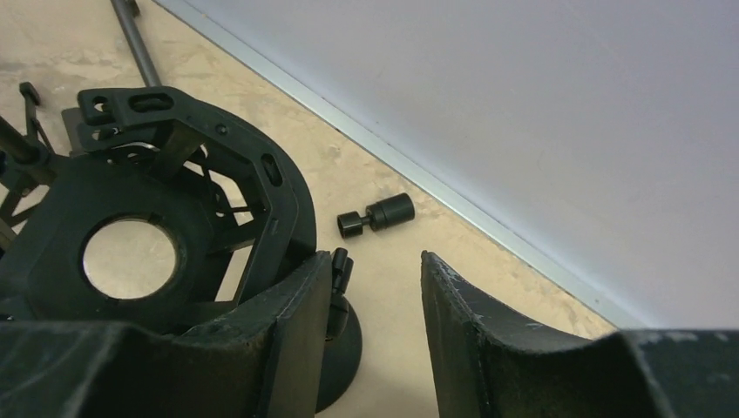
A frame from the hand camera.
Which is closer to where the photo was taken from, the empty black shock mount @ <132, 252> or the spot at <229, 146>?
The spot at <229, 146>
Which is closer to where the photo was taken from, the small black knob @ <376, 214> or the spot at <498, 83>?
The spot at <498, 83>
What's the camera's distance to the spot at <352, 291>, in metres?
0.341m
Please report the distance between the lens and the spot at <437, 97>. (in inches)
13.3in
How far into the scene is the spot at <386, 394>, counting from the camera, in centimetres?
31.7cm
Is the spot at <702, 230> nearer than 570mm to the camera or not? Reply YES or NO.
YES
